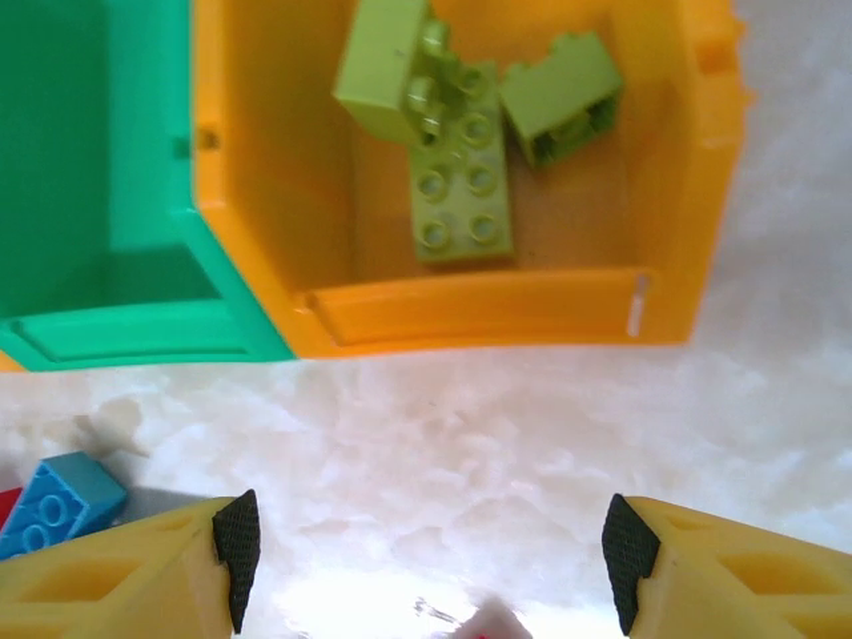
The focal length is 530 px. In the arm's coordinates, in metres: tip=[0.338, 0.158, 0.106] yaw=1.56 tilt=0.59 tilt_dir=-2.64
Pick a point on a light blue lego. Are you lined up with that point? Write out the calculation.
Light blue lego: pixel (72, 499)
Spot straight below the gripper: (512, 438)
Error right in the picture ≈ -0.180 m
Error up in the picture ≈ -0.030 m
Picture right, in the arm's axes = (cos(yaw), sin(yaw)) = (cos(1.56), sin(1.56)) = (0.011, 1.000)
Picture up, in the arm's axes = (-sin(yaw), cos(yaw)) = (-1.000, 0.011)
Move = error right × picture right + error up × picture up = -0.180 × (0.011, 1.000) + (-0.030) × (-1.000, 0.011) = (0.028, -0.180) m
Target = tip + move = (0.338, 0.158) + (0.028, -0.180) = (0.366, -0.022) m
Length of the move = √(0.028² + (-0.180)²) = 0.182 m
Lined up (within 0.02 m)? 0.182 ≥ 0.02, so no
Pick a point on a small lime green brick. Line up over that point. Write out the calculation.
Small lime green brick: pixel (561, 100)
Spot straight below the gripper: (512, 438)
Error right in the picture ≈ 0.022 m
Error up in the picture ≈ 0.102 m
Picture right, in the arm's axes = (cos(yaw), sin(yaw)) = (cos(1.56), sin(1.56)) = (0.011, 1.000)
Picture up, in the arm's axes = (-sin(yaw), cos(yaw)) = (-1.000, 0.011)
Move = error right × picture right + error up × picture up = 0.022 × (0.011, 1.000) + 0.102 × (-1.000, 0.011) = (-0.102, 0.023) m
Target = tip + move = (0.338, 0.158) + (-0.102, 0.023) = (0.236, 0.181) m
Length of the move = √((-0.102)² + 0.023²) = 0.105 m
Lined up before moving (within 0.02 m)? 0.105 ≥ 0.02, so no
